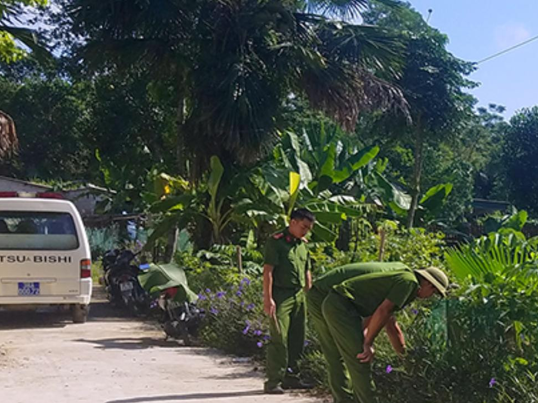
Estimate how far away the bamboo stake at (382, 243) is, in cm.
898.4
